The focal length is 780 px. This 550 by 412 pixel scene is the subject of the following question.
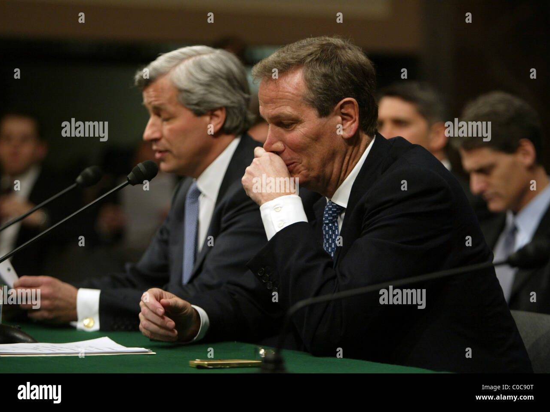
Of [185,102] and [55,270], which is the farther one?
[55,270]

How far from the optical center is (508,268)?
13.9 ft

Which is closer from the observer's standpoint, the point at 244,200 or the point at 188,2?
the point at 244,200

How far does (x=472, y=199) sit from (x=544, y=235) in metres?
0.64

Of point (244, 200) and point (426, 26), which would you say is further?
point (426, 26)

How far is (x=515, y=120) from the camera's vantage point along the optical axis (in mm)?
4194

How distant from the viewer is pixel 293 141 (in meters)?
2.45

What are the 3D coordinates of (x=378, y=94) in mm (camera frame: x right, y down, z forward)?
(664, -717, 5015)

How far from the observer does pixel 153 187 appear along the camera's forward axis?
600cm

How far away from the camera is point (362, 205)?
2304 millimetres

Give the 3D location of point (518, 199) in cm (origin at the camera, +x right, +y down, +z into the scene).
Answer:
(132, -4, 421)

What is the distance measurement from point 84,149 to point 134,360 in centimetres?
612

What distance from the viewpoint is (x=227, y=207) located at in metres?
2.96

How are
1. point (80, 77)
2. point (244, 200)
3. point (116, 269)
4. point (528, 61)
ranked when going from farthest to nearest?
point (80, 77)
point (528, 61)
point (116, 269)
point (244, 200)

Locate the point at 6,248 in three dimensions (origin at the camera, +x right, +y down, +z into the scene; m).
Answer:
(-1.80, 0.28, 5.22)

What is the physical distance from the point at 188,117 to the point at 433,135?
2.19 metres

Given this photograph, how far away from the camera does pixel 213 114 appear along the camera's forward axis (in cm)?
326

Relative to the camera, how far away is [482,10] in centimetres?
665

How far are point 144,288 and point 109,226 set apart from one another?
2.87m

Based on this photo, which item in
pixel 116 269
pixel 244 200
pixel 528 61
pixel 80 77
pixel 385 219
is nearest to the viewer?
pixel 385 219

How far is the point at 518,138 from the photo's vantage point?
4.19m

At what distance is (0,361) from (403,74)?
2383mm

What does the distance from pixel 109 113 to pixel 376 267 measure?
6.25 metres
